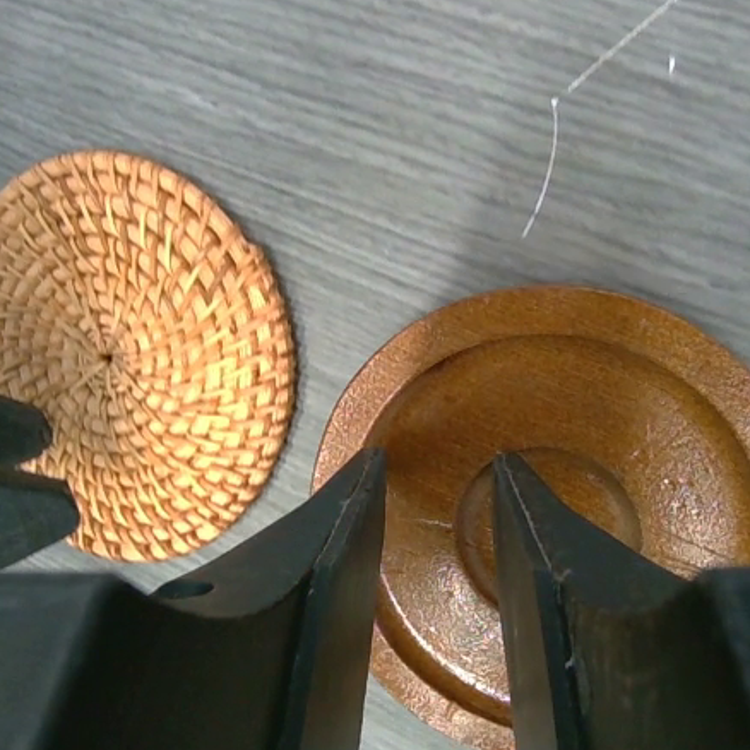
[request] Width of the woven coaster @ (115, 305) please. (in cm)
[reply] Best guess: 10.3 cm.
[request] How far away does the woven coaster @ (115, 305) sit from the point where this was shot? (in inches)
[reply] 6.7 in or so.
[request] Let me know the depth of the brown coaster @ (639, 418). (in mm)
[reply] Close to 139 mm.
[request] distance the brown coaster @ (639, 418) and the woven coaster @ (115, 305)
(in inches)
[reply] Straight line: 5.1 in.
